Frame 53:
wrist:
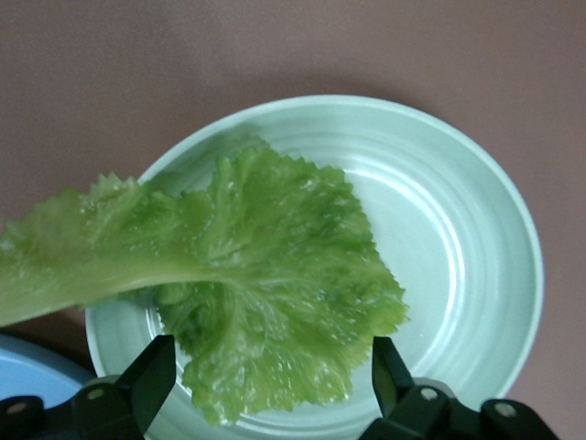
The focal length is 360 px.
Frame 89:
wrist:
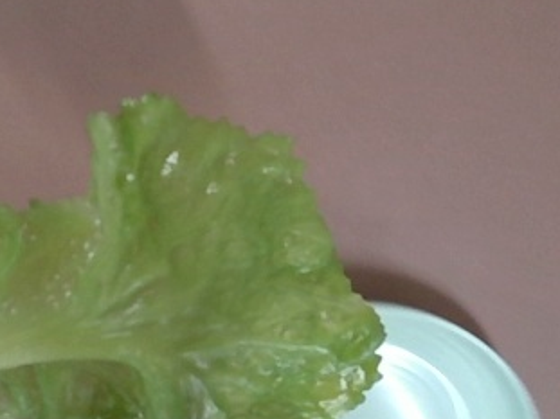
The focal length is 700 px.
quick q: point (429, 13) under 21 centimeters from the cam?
No
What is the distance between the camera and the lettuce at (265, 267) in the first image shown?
Approximately 14.8 centimeters
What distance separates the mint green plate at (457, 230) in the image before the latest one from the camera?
Approximately 16.4 centimeters
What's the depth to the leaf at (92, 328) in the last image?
Approximately 13.9 centimeters
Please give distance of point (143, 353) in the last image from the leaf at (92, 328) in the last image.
Approximately 1.2 centimeters
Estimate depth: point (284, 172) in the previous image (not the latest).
Approximately 14.5 centimeters
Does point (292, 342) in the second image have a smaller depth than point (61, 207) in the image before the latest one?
No
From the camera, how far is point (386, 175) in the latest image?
Approximately 35.7 centimeters
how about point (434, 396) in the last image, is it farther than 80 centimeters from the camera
No
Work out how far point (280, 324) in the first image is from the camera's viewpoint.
Approximately 15.6 centimeters
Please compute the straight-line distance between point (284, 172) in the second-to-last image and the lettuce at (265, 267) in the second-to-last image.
Approximately 4.0 centimeters
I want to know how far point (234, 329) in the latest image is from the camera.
Approximately 14.8 centimeters
